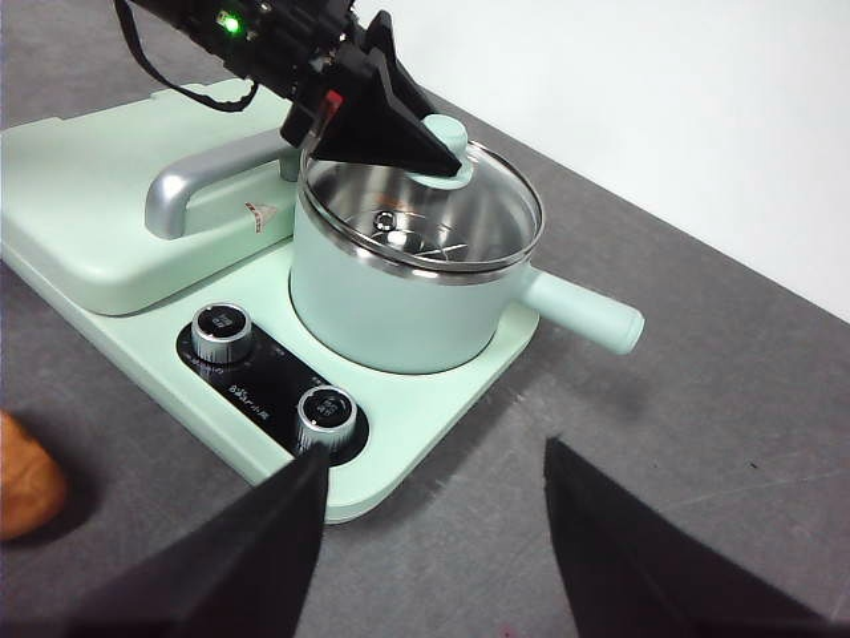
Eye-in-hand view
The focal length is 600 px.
lateral delta fingertips to the pot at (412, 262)
Tell me briefly. Around 13 millimeters left.
Is the orange-brown potato further left than the gripper is? Yes.
How far does the TCP still need to travel forward to reach the level of the knob at (222, 338)? Tell me briefly. Approximately 215 millimeters.
Depth reading at the pot? Tell me briefly. About 326 millimeters from the camera.
How far to go forward till I'm level with the orange-brown potato? Tell me briefly. The orange-brown potato: 147 millimeters.
